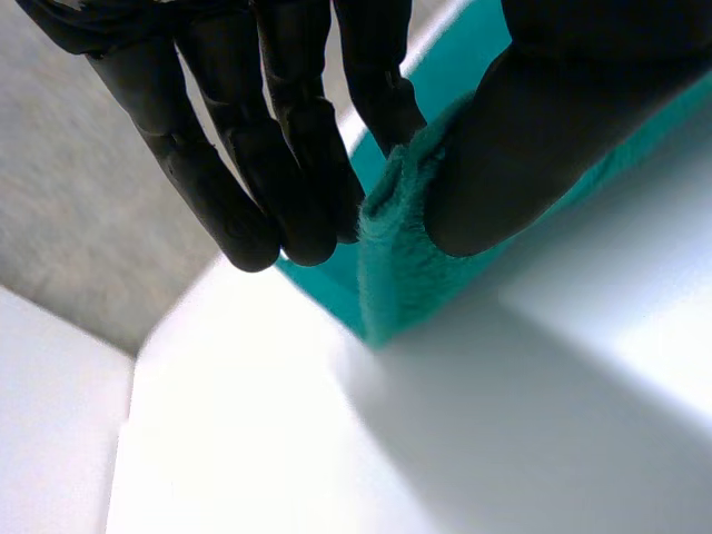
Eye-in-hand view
Input: What depth does the camera see point (109, 236) at? Tell me briefly.
Output: Approximately 20.2 inches.
Input: is point (195, 240) nearer to camera compared to point (27, 183)
Reply YES or NO.
Output: NO.
Input: Find the distance between point (39, 215) and the camera. Answer in a sentence.
Output: It's 18.6 inches away.
Input: Say the depth of point (107, 205). Tell me briefly.
Output: 19.6 inches or so.
Input: What distance separates point (109, 236) from point (39, 215)? Answer in a sentence.
Output: They're about 2.8 inches apart.
Input: What's the depth of point (68, 126) in this frame? Tell me briefly.
Output: Roughly 17.7 inches from the viewpoint.
Input: Taking 40 inches as the threshold, is point (92, 154) beyond it from the camera? Reply YES or NO.
Output: NO.
